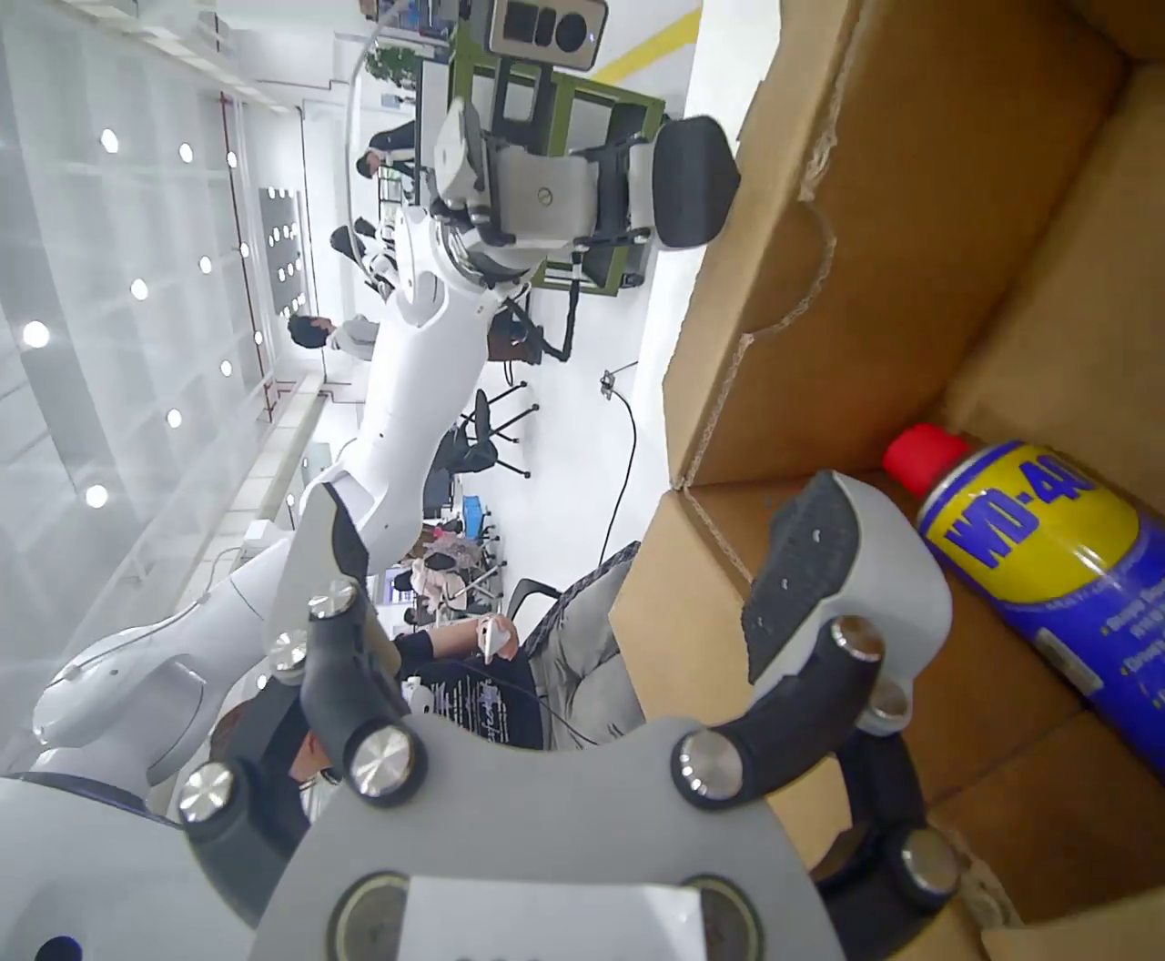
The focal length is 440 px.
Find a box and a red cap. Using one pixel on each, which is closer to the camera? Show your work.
Box: pixel (944, 235), depth: about 18.1 cm
Red cap: pixel (924, 451), depth: about 21.1 cm
Compare the depths: 18.1 < 21.1
Closer: box
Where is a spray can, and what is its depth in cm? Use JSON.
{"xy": [1013, 525], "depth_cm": 15.9}
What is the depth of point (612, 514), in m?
2.070
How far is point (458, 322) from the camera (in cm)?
32.6
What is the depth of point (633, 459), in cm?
190.4
